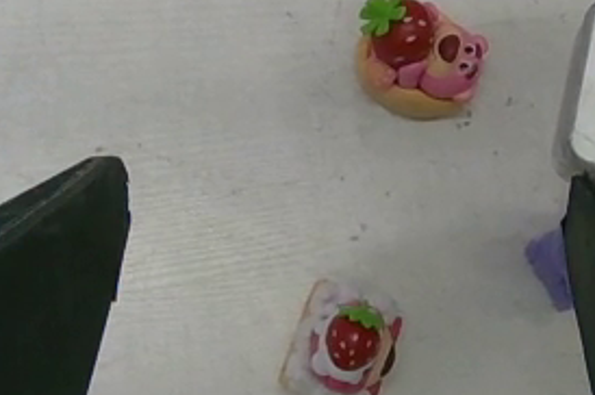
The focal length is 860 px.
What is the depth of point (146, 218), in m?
0.39
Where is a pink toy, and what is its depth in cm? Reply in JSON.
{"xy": [415, 59], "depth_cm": 39.1}
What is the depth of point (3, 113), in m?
0.39
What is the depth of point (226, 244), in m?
0.39
